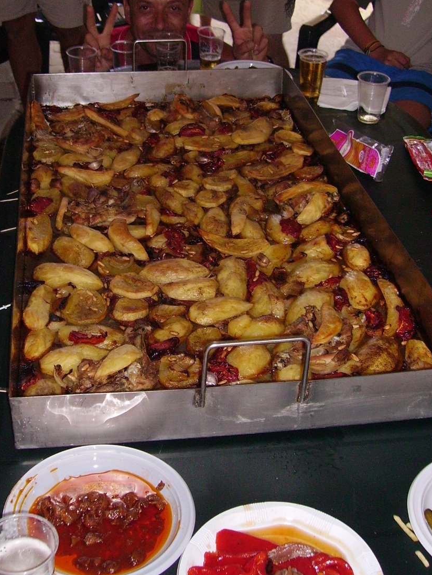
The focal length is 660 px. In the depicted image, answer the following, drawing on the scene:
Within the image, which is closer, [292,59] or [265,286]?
[265,286]

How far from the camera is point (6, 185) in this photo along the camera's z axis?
2.35 m

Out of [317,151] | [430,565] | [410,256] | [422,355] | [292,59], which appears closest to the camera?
[430,565]

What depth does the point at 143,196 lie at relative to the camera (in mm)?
2308

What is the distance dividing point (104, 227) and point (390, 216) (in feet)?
3.19

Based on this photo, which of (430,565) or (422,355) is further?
(422,355)

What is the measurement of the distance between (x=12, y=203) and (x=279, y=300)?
3.32 ft

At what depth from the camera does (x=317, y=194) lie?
2221mm

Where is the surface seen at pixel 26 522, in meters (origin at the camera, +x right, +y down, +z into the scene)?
(-0.34, 0.42, 1.18)

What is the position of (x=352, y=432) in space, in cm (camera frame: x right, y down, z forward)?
(31, 33, 150)

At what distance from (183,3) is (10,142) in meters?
1.23

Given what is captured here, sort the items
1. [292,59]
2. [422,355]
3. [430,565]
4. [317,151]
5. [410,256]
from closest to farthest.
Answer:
[430,565], [422,355], [410,256], [317,151], [292,59]

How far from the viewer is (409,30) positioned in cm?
371

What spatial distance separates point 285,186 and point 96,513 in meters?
1.38

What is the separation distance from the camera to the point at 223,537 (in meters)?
1.24

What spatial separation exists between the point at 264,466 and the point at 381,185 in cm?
136

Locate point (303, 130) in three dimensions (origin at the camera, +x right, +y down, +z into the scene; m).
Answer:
(0.36, -0.64, 2.70)

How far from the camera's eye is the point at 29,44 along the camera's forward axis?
445cm

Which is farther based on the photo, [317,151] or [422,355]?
[317,151]

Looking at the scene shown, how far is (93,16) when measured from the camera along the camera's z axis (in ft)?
10.3

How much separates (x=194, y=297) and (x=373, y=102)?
1.45m

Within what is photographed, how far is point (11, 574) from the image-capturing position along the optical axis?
3.53ft

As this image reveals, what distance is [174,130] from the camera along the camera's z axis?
2.65m
